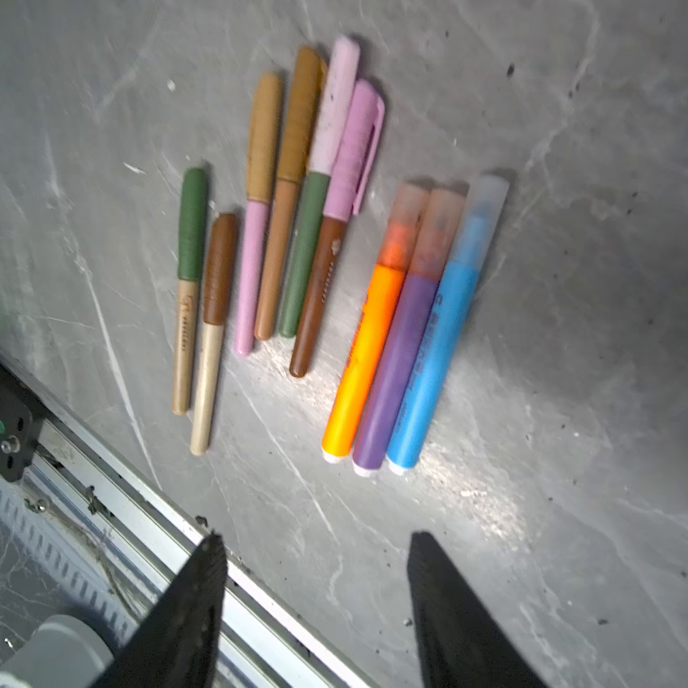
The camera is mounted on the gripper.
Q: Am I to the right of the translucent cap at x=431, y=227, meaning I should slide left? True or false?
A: false
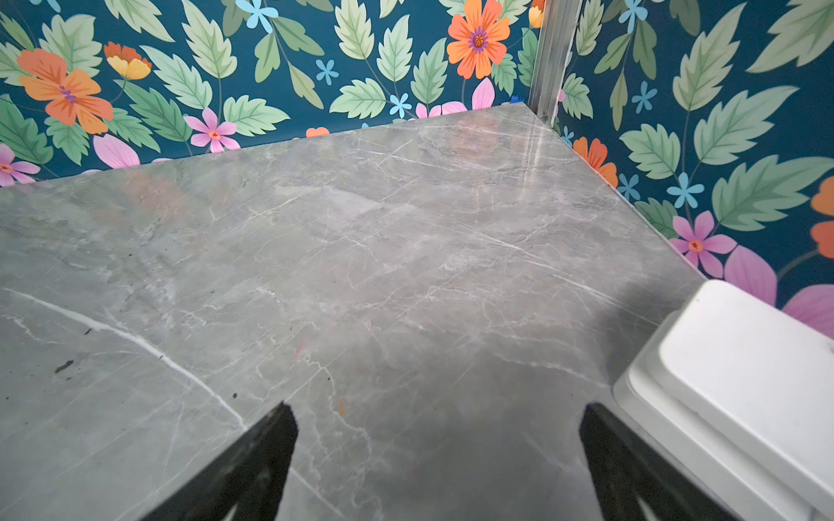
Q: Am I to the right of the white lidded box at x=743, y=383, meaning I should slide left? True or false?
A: false
